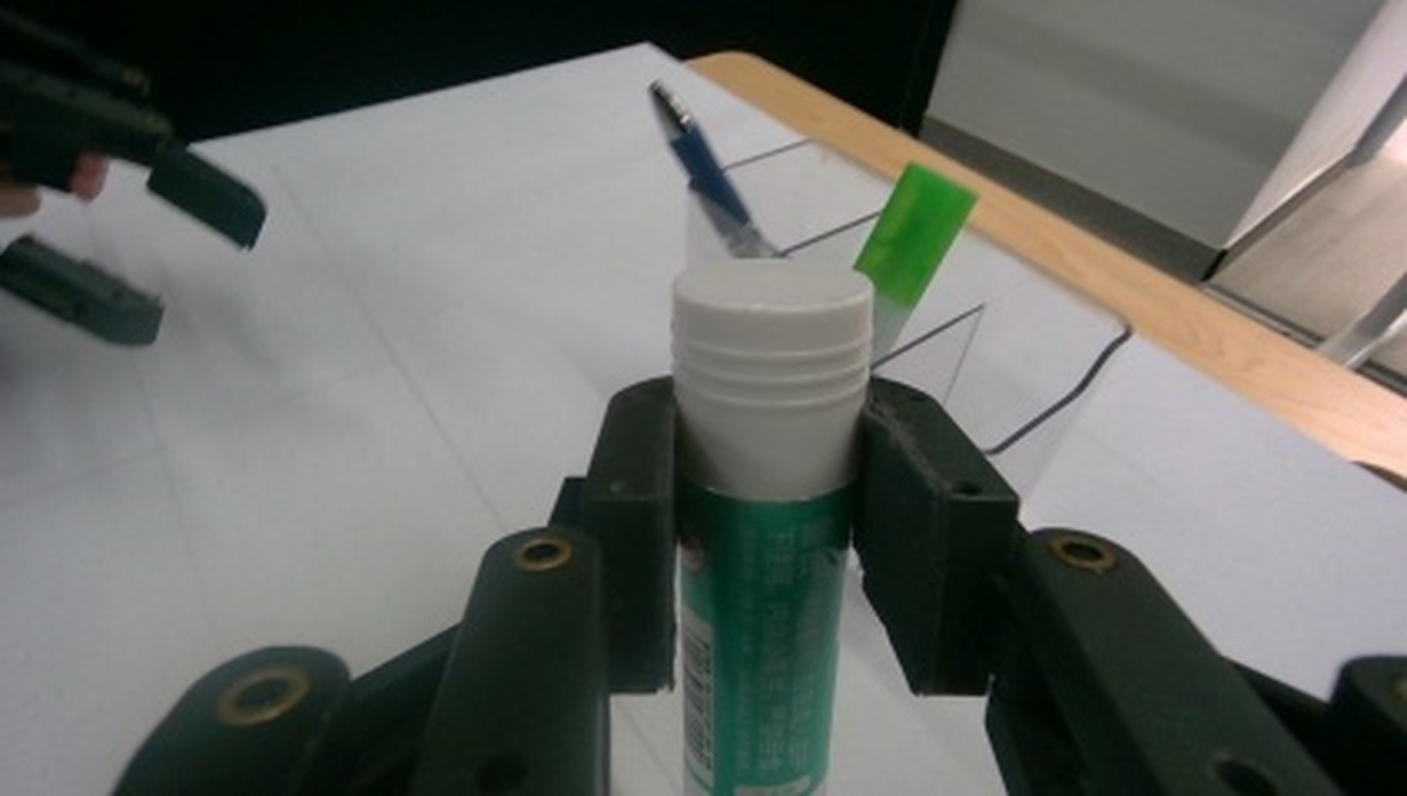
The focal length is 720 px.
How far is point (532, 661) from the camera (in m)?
0.057
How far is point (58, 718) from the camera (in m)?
0.205
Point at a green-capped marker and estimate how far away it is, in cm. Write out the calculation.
Location: (904, 243)
Endpoints: (868, 241), (932, 277)
Size in pixels = sqrt((932 - 868)^2 + (277 - 241)^2) = 73 px
Physical size: about 2.3 cm
Distance = focal length * physical size / size in pixels = 720 * 2.3 / 73 = 22.7 cm
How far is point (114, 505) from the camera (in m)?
0.254
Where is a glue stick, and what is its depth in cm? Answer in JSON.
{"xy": [764, 548], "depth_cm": 9.2}
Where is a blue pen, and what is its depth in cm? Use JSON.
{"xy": [708, 174], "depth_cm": 22.6}
